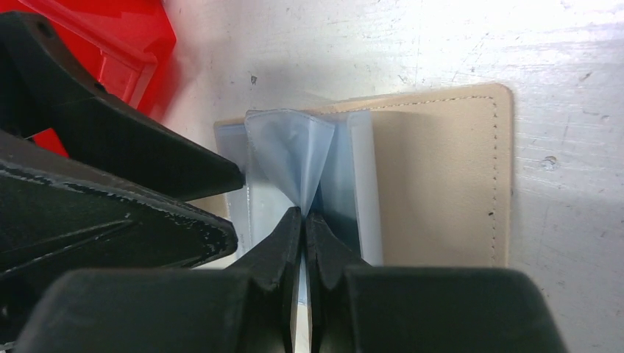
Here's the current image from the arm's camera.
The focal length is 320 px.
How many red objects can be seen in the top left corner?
One red object can be seen there, partly hidden by a black part.
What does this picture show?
A black gripper is pinching a thin pale blue flap on a flat beige item with stitched edges, which lies on a scuffed grey surface near something red.
Find the depth of the point seen at <441, 176>. Give it in cm.
10.6
How far back from the lens is pixel <186, 243>? Give it in cm.
11.5
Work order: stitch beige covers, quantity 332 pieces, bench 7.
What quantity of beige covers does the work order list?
The work order lists 332 pieces.
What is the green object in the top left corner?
The object in the top left corner is red, not green, and it's only partly in view, so I can't tell what it is.
